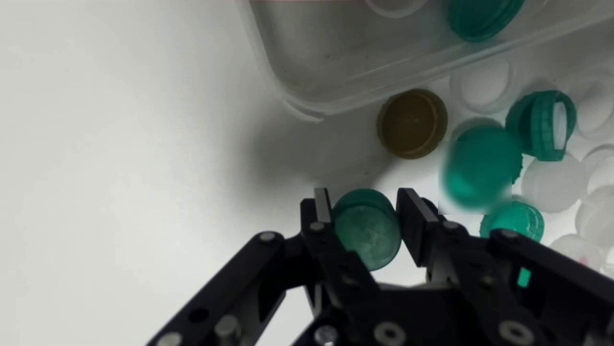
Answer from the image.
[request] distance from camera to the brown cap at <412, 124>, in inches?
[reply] Roughly 7.6 inches.
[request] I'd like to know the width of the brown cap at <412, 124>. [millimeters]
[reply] Probably around 43 millimeters.
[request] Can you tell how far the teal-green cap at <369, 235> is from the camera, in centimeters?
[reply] Maybe 15.5 centimeters.
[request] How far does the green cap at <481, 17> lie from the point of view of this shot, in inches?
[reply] It's roughly 6.9 inches from the lens.
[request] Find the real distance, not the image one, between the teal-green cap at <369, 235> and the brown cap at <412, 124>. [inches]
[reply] That's roughly 3.0 inches.
